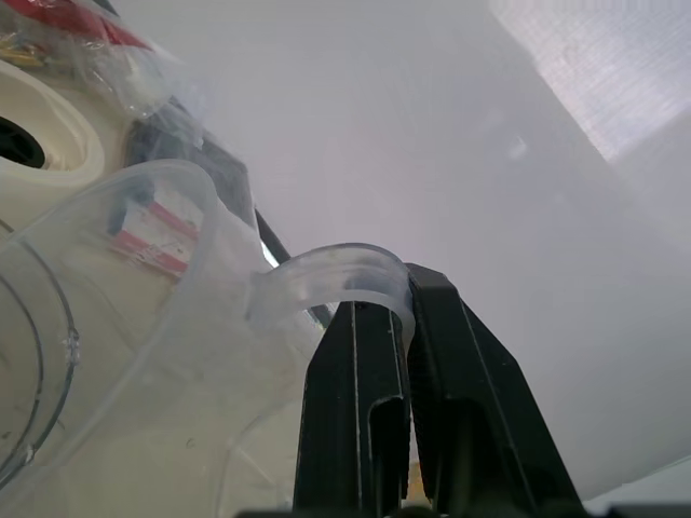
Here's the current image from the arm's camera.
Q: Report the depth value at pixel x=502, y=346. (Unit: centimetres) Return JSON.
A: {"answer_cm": 6.8}
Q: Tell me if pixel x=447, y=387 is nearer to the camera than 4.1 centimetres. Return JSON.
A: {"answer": false}
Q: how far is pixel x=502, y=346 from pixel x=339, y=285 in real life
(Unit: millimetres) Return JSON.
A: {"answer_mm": 30}
